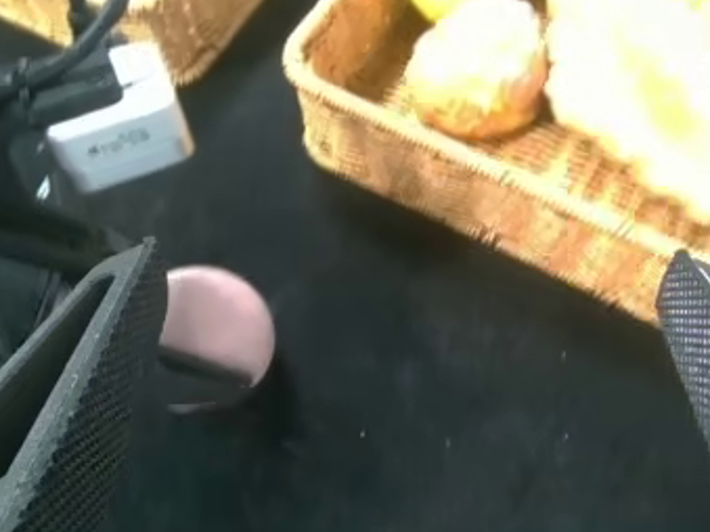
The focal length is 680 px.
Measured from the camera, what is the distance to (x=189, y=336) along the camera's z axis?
0.281 metres

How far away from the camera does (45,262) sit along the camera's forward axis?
0.239m

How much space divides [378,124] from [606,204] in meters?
0.133

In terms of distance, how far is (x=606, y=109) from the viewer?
0.339 metres

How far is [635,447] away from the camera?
1.019 ft

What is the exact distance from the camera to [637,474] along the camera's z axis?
0.305m

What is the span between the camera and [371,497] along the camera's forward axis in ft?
1.020

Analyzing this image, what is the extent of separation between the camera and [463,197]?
343 mm

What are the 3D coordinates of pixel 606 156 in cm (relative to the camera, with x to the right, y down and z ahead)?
(13.8, -6.0, 37.6)

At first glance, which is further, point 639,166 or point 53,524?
point 639,166

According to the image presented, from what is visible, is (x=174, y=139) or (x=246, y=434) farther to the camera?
(x=246, y=434)

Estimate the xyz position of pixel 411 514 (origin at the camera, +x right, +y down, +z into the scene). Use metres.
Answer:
(0.026, 0.114, 0.307)

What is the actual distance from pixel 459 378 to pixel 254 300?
109mm

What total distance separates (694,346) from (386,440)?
223 mm

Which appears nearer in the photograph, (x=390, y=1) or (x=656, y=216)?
(x=656, y=216)

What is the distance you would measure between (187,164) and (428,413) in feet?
0.662

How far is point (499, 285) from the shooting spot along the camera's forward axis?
353 millimetres

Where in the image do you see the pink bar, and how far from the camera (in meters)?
(216,327), 0.287 meters
